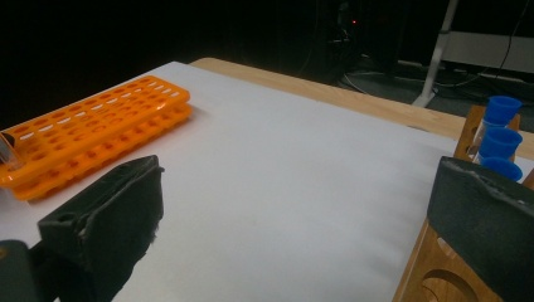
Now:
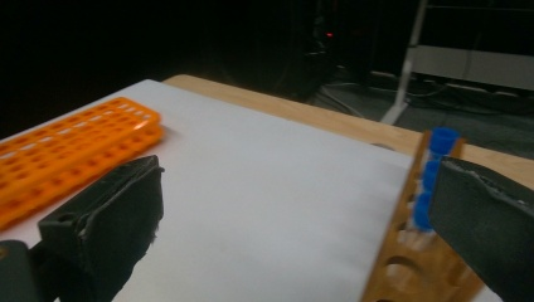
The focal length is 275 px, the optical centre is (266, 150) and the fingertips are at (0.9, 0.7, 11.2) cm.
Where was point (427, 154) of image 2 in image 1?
[482, 125]
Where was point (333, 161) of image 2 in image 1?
[365, 142]
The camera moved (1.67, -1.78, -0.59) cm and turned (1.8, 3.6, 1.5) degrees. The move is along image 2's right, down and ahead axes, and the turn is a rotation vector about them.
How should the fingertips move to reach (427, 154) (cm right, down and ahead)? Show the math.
Same point in image 1: (482, 125)
Lens distortion: small
With the camera's turn undone = (482, 125) rotated by (-1.8, -3.6, -1.5) degrees = (454, 129)
Shift in x = 454 - 427 = 27 px
Pixels from centre = 454 - 266 = 188 px
Depth = (focal length × move right - pixels from centre × move ahead) / shift = (275 × 1.67 - 188 × (-0.59)) / 27 = (459.25 - (-110.92)) / 27 = 570.17 / 27 = 21.1 cm
Right of the camera = (x - centre x) × depth / focal length = (427 - 266) × 21.1 / 275 = 12.4 cm
Down from the camera = (y - centre y) × depth / focal length = (154 - 150) × 21.1 / 275 = 0.3 cm
Offset = (right, down, depth) - fingertips = (12.4, 0.3, 21.1) - (0.9, 0.7, 11.2) = (11.5, -0.4, 9.9) cm
Would the fingertips close on that exact spot? no
